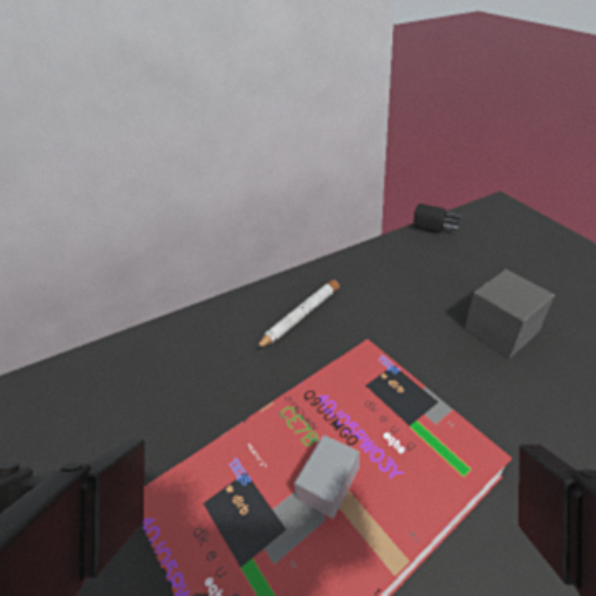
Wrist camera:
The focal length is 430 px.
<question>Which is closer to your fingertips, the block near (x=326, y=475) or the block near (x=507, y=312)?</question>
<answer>the block near (x=326, y=475)</answer>
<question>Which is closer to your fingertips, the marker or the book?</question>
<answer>the book</answer>
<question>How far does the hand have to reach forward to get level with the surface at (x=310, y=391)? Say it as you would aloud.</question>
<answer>twenty-three centimetres</answer>
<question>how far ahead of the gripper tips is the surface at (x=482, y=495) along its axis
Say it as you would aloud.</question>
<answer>nineteen centimetres</answer>
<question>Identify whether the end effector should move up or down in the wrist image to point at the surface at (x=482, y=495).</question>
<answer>down</answer>
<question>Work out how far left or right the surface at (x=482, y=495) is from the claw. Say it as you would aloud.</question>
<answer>right by eleven centimetres</answer>
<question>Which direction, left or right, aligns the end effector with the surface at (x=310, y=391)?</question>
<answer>left</answer>
